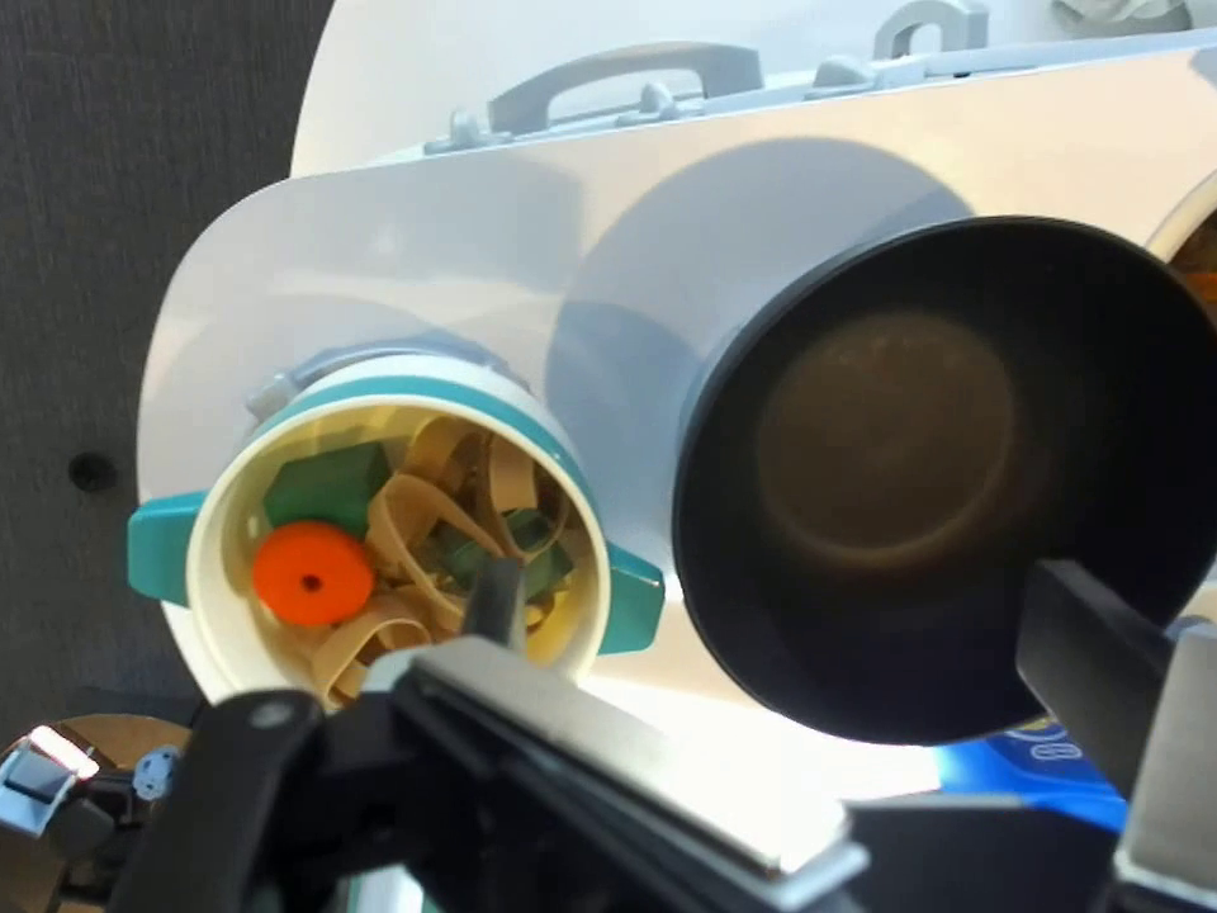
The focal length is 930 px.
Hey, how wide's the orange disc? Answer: Roughly 1.5 in.
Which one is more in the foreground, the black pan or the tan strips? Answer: The tan strips.
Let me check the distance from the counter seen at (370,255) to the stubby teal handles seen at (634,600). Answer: Roughly 5.8 in.
